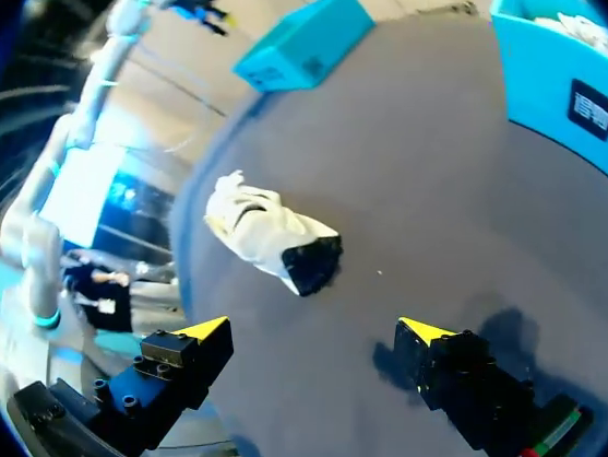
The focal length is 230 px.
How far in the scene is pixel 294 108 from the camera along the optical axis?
19.08 inches

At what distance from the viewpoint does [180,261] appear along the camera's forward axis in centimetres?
63.3

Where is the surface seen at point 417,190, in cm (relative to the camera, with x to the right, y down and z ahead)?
(12.6, -4.3, 23.3)

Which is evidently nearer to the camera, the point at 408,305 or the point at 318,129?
the point at 408,305

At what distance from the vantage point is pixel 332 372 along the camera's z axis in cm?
22.0

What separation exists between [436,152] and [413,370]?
0.791 feet

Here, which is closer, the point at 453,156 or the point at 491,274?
the point at 491,274

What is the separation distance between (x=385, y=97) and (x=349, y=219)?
0.215 meters

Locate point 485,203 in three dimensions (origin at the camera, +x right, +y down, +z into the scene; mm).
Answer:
(179, -27, 175)

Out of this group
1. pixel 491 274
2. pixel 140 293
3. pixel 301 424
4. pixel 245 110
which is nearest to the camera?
pixel 491 274

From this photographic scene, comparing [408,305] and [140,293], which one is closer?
[408,305]

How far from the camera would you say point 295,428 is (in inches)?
8.39

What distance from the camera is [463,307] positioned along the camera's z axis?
0.528ft

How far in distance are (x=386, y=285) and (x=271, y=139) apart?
413 mm

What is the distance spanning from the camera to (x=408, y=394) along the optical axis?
159mm

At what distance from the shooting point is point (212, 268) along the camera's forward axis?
18.60 inches

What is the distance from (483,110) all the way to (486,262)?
0.195m

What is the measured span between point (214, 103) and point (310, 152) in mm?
1728

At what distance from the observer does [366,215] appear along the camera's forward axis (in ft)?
0.877

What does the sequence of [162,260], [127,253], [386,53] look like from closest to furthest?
1. [386,53]
2. [127,253]
3. [162,260]

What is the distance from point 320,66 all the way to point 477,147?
1.311 feet

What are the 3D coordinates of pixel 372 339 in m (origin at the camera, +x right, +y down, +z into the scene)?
(0.069, 0.113, 0.207)

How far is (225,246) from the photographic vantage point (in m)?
0.464
